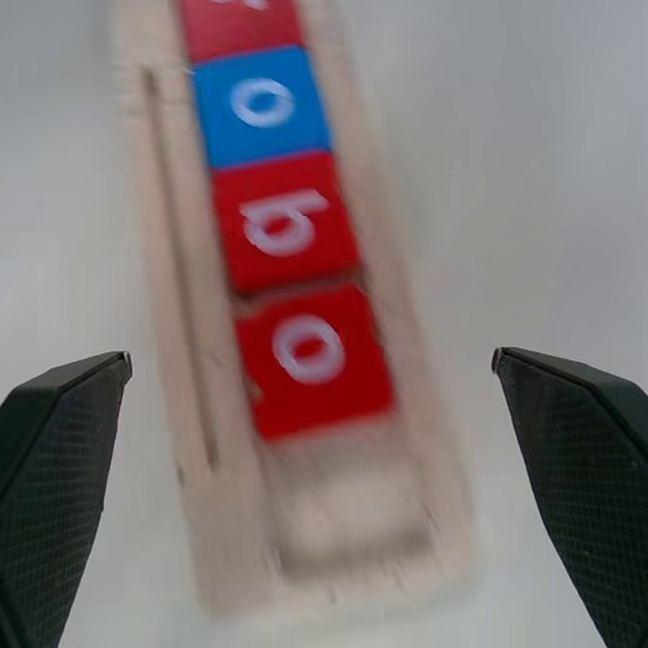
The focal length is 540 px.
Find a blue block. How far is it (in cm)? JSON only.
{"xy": [259, 101], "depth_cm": 12.4}
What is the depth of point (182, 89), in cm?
12.7
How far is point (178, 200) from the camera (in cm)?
11.8
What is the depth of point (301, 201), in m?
0.117
